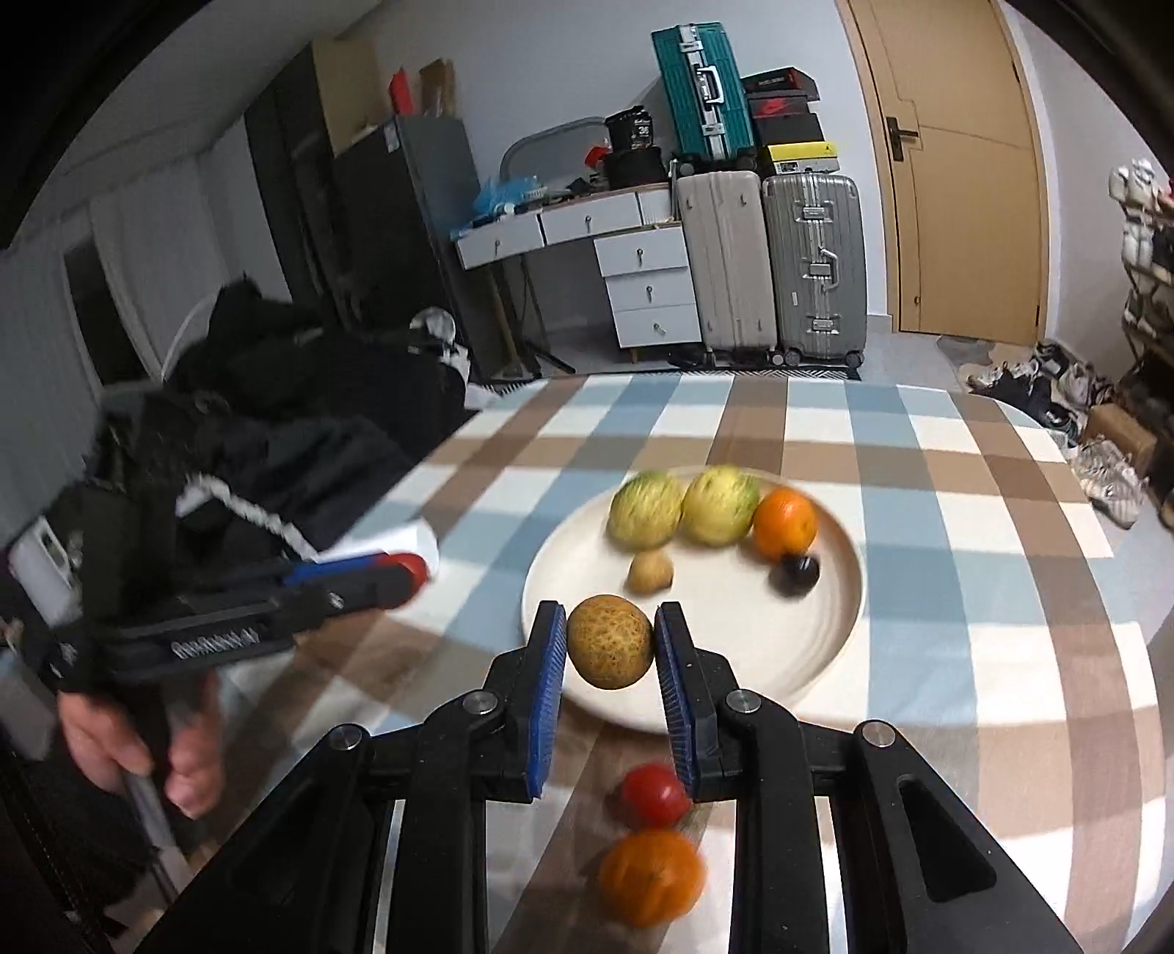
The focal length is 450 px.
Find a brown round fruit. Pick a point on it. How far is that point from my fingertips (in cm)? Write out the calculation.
Where the fingertips would meet: pixel (612, 634), depth ≈ 12.9 cm
Brown round fruit: pixel (609, 630), depth ≈ 12.0 cm
Forward = object depth - fingertip depth = 12.0 - 12.9 = -0.9 cm
Right of the fingertips ≈ -0.1 cm
Down from the fingertips ≈ -0.4 cm
Distance = sqrt(forward^2 + right^2 + down^2) = sqrt((-0.9)^2 + (-0.1)^2 + (-0.4)^2) = 1.0 cm
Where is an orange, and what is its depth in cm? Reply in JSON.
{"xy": [784, 518], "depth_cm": 24.7}
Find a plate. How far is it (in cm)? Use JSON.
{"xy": [776, 643], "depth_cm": 22.1}
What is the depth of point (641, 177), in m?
1.327
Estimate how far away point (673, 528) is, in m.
0.283
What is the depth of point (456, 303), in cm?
182.0
